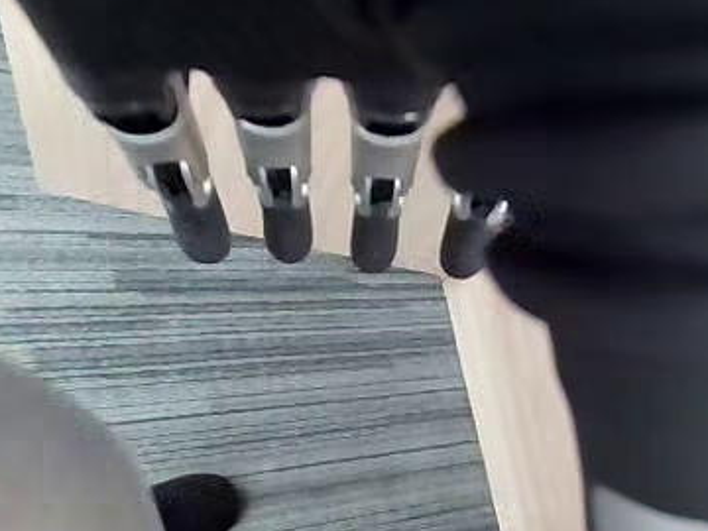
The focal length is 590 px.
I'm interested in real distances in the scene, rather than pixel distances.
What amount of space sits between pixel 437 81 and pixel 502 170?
0.059 feet

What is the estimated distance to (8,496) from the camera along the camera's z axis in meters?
0.143

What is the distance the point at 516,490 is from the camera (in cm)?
57.3

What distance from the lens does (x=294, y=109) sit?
0.386ft

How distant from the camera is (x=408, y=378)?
0.630 metres

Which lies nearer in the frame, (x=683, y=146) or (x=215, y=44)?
(x=683, y=146)

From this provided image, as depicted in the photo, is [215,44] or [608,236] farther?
[215,44]

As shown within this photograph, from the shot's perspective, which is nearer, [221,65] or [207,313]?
[221,65]

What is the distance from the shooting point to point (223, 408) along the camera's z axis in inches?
21.71

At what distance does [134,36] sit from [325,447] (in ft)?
1.762

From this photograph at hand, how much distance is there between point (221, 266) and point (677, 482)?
0.592 metres

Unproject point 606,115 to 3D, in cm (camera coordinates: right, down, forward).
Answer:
(1.8, -1.0, 4.3)

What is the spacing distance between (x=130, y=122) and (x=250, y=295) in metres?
0.513

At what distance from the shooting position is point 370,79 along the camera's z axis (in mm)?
73

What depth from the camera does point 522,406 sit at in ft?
1.940

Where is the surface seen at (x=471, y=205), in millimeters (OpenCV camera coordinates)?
(24, -12, 127)

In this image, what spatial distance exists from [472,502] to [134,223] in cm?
44.5

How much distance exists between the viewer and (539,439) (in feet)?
1.893

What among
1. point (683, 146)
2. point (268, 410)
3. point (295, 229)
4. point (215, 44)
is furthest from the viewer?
point (268, 410)

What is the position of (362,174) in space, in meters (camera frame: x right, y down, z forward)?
(0.002, -0.017, 0.120)

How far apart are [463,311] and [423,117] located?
22.34 inches

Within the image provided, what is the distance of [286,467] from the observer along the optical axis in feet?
1.790

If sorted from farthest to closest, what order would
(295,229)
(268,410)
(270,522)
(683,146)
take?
(268,410), (270,522), (295,229), (683,146)
